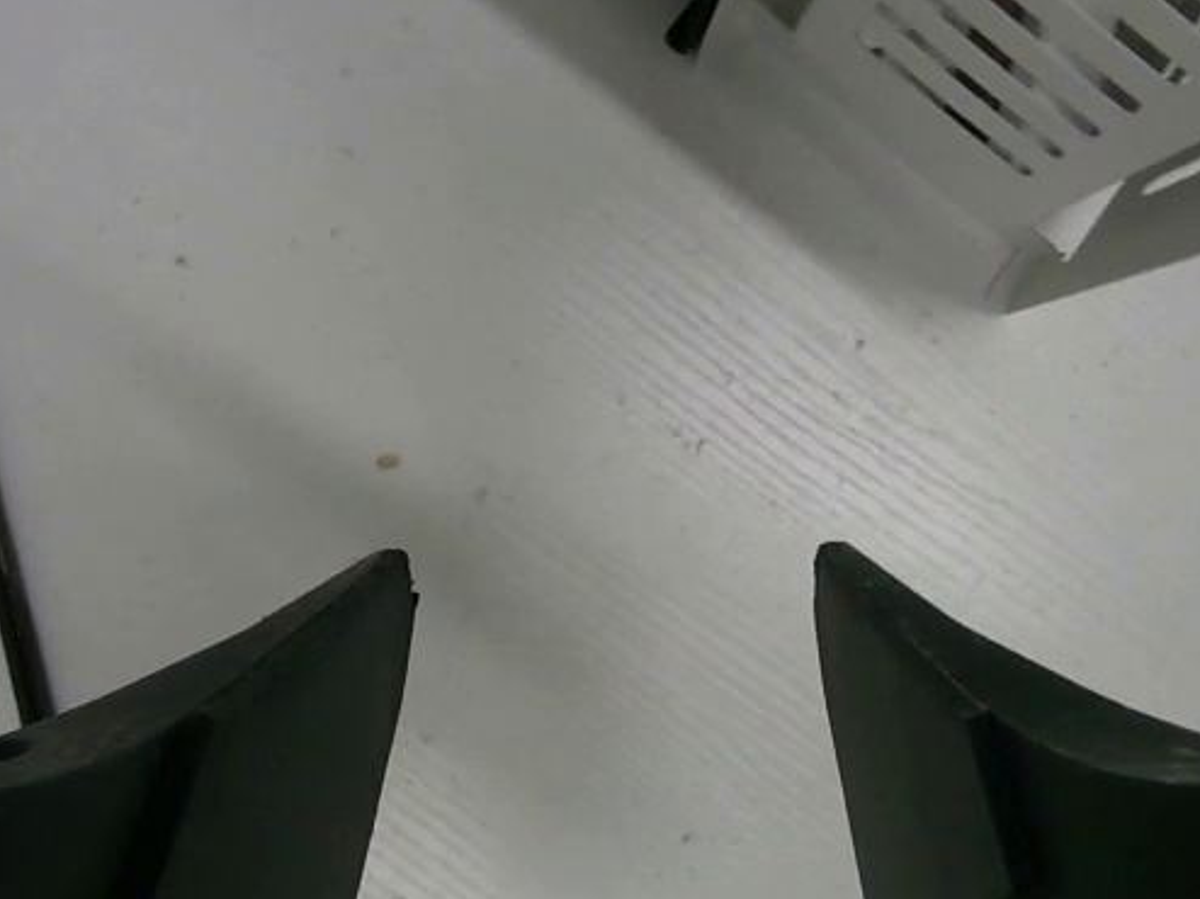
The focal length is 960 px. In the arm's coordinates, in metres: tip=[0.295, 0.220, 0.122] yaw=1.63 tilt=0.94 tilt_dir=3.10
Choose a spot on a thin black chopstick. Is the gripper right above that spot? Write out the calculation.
Thin black chopstick: at (13, 608)
Spot straight below the gripper: (576, 543)
Error right in the picture ≈ -0.135 m
Error up in the picture ≈ -0.013 m
Picture right, in the arm's axes = (cos(yaw), sin(yaw)) = (cos(1.63), sin(1.63)) = (-0.059, 0.998)
Picture up, in the arm's axes = (-sin(yaw), cos(yaw)) = (-0.998, -0.059)
Move = error right * picture right + error up * picture up = -0.135 * (-0.059, 0.998) + (-0.013) * (-0.998, -0.059) = (0.021, -0.134) m
New position = tip + move = (0.295, 0.220) + (0.021, -0.134) = (0.316, 0.086) m
Distance to move = sqrt(0.021^2 + (-0.134)^2) = 0.136 m
Lined up (within 0.02 m)? 0.136 >= 0.02, so no
